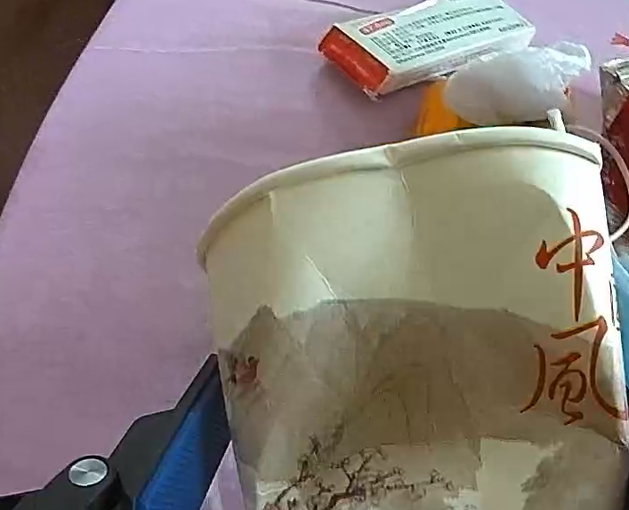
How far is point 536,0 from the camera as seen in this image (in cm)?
30.0

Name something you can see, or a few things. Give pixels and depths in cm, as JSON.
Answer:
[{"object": "purple table", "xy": [70, 166], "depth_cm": 20.6}, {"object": "crumpled white paper cup", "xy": [417, 354], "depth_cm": 8.8}, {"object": "crumpled white plastic bag", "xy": [515, 77], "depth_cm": 16.0}]

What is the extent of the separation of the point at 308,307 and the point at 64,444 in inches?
4.42

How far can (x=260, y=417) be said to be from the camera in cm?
9.1

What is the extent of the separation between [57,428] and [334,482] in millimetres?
110

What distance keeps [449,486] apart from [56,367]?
5.34 inches

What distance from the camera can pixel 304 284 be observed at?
0.091m

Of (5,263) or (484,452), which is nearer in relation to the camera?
(484,452)

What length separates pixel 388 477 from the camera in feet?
0.279

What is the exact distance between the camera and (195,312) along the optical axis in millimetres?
179

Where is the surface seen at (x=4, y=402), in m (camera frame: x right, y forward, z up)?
(-0.105, 0.156, -0.049)

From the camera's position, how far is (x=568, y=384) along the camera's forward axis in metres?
0.081

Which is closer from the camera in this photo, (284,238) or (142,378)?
(284,238)

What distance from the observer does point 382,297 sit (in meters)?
0.090

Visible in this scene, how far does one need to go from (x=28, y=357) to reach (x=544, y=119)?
190 mm

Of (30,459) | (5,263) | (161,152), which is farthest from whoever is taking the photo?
(161,152)

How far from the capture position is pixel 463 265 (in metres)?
0.087

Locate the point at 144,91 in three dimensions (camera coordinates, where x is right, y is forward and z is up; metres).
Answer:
(-0.078, 0.230, 0.071)
